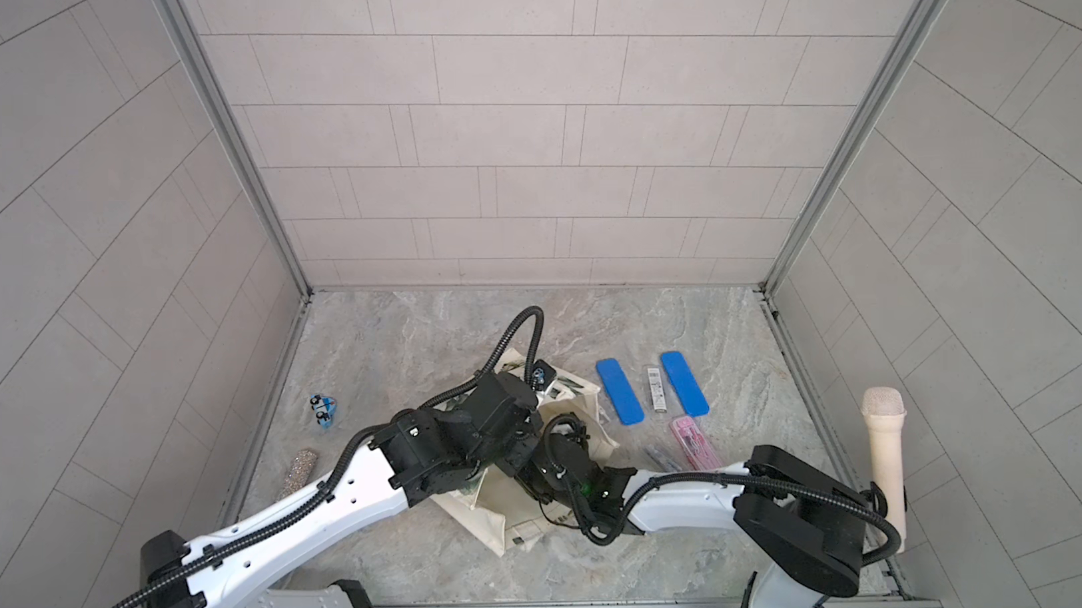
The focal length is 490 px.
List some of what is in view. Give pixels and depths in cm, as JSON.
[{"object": "small blue white toy", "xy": [326, 408], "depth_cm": 97.0}]
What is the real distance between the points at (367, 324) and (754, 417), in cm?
85.5
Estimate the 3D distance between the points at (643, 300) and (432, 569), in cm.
75.1
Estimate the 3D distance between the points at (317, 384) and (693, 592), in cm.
79.9
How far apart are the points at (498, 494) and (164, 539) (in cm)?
50.2
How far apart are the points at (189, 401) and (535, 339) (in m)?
0.63
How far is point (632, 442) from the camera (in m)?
0.96
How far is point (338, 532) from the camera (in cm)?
44.1
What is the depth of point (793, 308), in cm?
114.9
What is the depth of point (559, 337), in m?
1.11
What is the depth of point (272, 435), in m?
0.95
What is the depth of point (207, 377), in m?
0.84
